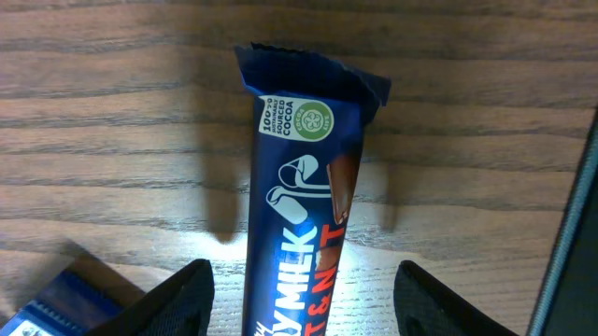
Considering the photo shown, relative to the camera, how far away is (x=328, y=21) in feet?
0.271

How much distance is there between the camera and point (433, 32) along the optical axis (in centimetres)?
8.4

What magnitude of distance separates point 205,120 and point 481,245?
0.105 meters

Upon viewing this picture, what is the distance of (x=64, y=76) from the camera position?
0.087 meters

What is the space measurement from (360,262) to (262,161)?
0.057 meters

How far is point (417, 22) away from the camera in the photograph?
0.083m

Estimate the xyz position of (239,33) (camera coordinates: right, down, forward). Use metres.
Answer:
(-0.017, -0.037, 0.084)

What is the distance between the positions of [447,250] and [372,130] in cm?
5.5

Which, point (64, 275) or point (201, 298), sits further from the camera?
point (64, 275)

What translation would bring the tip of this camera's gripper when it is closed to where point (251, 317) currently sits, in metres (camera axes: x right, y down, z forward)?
(-0.016, 0.019, 0.011)

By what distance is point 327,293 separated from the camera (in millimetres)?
101

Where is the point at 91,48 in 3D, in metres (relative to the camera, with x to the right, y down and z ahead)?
(-0.059, -0.034, 0.085)

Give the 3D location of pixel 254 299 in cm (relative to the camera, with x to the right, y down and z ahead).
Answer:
(-1.6, 4.4, 10.2)

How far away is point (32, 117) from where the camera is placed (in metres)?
0.092

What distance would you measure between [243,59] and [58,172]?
74 mm

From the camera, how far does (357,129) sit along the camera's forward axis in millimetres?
80

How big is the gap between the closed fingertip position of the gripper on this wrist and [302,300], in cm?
0.9

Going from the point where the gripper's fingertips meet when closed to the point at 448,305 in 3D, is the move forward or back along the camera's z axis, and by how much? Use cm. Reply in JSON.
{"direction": "back", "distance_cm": 3.1}

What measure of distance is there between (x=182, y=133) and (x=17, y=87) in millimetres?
49

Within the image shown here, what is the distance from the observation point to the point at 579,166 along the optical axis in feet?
0.322

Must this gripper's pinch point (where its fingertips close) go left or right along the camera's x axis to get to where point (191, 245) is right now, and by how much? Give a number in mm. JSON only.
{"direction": "left", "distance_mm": 39}

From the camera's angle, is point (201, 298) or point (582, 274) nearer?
point (201, 298)

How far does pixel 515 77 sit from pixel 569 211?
0.054 m

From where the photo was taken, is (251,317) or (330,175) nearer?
(330,175)

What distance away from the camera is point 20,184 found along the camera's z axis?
100mm
